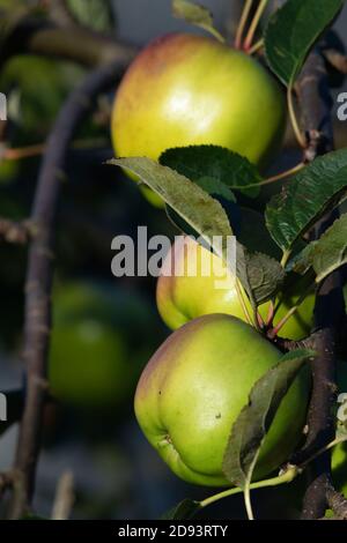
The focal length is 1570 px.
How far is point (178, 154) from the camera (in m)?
0.647
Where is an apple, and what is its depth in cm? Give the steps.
Location: (213, 398)
Edge pixels: (201, 317), (227, 483)
Span in pixels = √((227 − 201)² + (483 − 317)²) = 168 px
Real span ≈ 6.4 cm
Depth = focal length × real span ÷ span in pixels = 1570 × 6.4 ÷ 168 = 59.8 cm
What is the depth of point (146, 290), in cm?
120.3
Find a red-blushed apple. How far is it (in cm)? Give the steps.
Location: (197, 101)
Edge pixels: (116, 96), (285, 105)
Span in pixels = √((285 − 116)² + (105 − 96)²) = 169 px
Real span ≈ 7.8 cm
Depth = focal length × real span ÷ span in pixels = 1570 × 7.8 ÷ 169 = 72.5 cm
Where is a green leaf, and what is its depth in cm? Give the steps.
Location: (206, 222)
Edge pixels: (111, 160), (275, 287)
Span in pixels = √((275 − 111)² + (287 − 160)²) = 207 px
Real span ≈ 8.0 cm
Depth = focal length × real span ÷ span in pixels = 1570 × 8.0 ÷ 207 = 60.7 cm
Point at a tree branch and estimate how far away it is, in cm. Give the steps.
Location: (44, 276)
Edge pixels: (13, 515), (89, 75)
Span in pixels = √((89 − 13)² + (515 − 75)²) = 447 px
Real span ≈ 23.7 cm
Depth = focal length × real span ÷ span in pixels = 1570 × 23.7 ÷ 447 = 83.2 cm
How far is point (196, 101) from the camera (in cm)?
71.7
